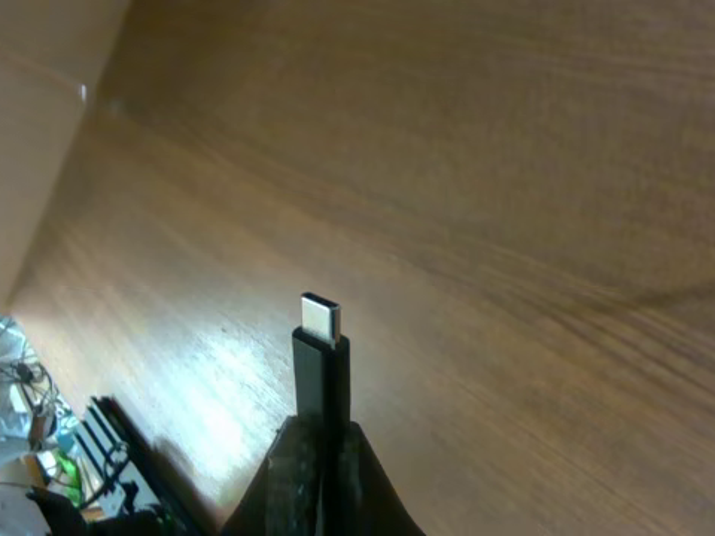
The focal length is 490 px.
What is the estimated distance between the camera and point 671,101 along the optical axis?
0.317 metres

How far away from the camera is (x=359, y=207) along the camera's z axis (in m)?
0.430

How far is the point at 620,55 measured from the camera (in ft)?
1.110

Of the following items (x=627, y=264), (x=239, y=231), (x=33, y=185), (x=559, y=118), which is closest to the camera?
(x=627, y=264)

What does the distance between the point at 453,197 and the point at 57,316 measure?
1.982 ft

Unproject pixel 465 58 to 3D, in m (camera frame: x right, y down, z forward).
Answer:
(0.089, -0.173, 0.402)

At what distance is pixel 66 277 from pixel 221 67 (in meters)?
0.382

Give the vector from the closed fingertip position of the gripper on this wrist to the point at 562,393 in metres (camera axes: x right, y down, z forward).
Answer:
(0.137, 0.046, 0.222)

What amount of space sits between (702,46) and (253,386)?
42.8 cm

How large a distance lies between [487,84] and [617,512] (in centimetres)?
30.9

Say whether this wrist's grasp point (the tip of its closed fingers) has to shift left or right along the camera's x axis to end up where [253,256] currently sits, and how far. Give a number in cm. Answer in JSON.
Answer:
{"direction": "left", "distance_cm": 10.0}

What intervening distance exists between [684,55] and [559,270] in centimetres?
15.7

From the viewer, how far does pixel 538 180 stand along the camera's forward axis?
1.153ft

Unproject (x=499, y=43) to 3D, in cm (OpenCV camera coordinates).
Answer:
(11.3, -17.8, 38.8)

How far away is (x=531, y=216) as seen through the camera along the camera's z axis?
1.145 feet

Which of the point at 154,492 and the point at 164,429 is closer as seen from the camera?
the point at 154,492

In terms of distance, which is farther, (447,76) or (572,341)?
(447,76)

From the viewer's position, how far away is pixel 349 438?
0.270 feet

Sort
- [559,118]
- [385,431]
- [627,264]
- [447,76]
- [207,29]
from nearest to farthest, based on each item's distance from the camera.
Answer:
[627,264] < [559,118] < [385,431] < [447,76] < [207,29]

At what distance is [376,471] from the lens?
70mm

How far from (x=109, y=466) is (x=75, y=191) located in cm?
43.5

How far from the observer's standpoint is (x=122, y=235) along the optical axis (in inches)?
24.59

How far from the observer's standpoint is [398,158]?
418 mm

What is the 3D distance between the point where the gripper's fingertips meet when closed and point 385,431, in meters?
0.297

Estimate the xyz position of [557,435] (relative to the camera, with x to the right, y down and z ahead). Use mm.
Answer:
(127, 107, 314)

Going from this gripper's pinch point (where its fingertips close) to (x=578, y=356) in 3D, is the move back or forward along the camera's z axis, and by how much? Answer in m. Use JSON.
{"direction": "forward", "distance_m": 0.221}

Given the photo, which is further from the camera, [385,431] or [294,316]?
[294,316]
